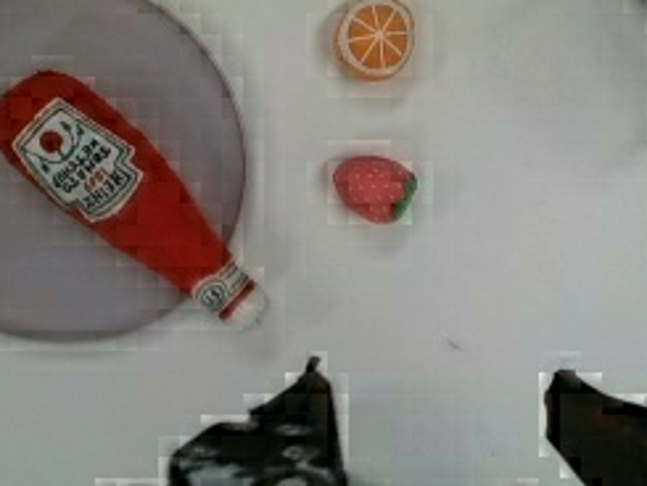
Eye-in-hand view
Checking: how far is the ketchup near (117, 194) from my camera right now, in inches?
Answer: 19.1 inches
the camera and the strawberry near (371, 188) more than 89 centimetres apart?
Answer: no
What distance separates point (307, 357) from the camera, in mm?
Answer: 548 millimetres
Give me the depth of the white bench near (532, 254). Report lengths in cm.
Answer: 56.0 centimetres
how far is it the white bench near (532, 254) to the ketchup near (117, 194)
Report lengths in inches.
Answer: 11.0 inches
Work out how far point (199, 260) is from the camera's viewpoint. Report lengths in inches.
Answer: 19.3 inches
